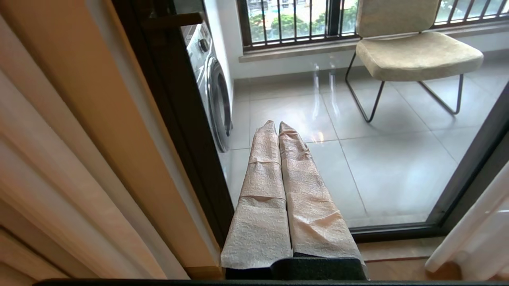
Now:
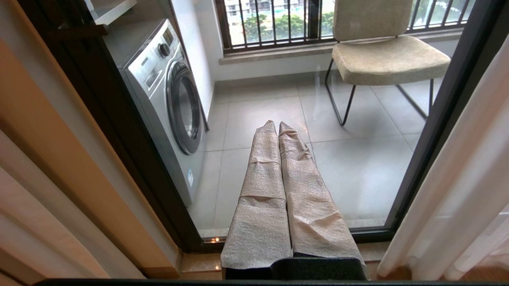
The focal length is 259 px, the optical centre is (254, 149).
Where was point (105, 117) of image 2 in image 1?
[172, 112]
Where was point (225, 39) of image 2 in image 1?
[245, 37]
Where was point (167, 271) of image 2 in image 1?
[209, 270]
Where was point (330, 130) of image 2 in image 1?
[356, 127]
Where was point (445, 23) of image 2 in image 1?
[467, 18]
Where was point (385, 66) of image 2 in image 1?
[415, 62]
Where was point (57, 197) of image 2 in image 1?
[122, 195]
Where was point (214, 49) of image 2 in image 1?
[234, 46]
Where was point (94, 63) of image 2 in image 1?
[171, 54]
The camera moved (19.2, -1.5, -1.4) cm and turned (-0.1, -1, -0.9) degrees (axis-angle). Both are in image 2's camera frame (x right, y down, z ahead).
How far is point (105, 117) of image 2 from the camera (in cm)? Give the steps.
Same point in image 1: (172, 112)
Lens distortion: small
Without the rotation = (172, 112) rotated by (0.1, 1, 0.9) degrees = (178, 110)
Disparity in x = 178 − 105 = 73 px
Pixels from centre = 178 − 254 = -76 px
Depth = (focal length × move right − pixels from centre × move ahead) / disparity = (259 × 19.2 − (-76) × (-1.4)) / 73 = (4972.8 − 106.4) / 73 = 4866.4 / 73 = 66.7 cm
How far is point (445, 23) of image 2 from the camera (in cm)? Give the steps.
Same point in image 1: (467, 18)
Lens distortion: small
Without the rotation = (467, 18) rotated by (0.1, 1, 0.9) degrees = (477, 19)
Disparity in x = 477 − 445 = 32 px
Pixels from centre = 477 − 254 = 223 px
Depth = (focal length × move right − pixels from centre × move ahead) / disparity = (259 × 19.2 − 223 × (-1.4)) / 32 = (4972.8 − (-312.2)) / 32 = 5285 / 32 = 165.2 cm
